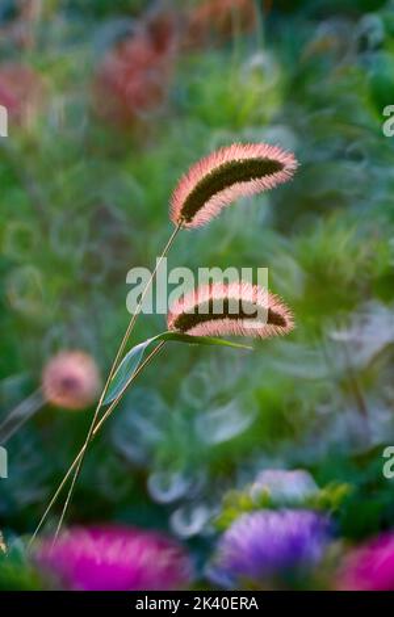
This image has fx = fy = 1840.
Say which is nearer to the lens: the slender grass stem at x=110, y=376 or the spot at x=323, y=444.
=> Should be the slender grass stem at x=110, y=376.
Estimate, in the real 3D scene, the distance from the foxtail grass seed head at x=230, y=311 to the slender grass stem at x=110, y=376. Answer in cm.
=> 6.6 cm or so.
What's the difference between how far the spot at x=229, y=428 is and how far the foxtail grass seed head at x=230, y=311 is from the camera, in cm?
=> The spot at x=229, y=428 is farther by 17.0 cm.
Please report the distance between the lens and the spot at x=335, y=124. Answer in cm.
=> 98.5 cm, roughly.
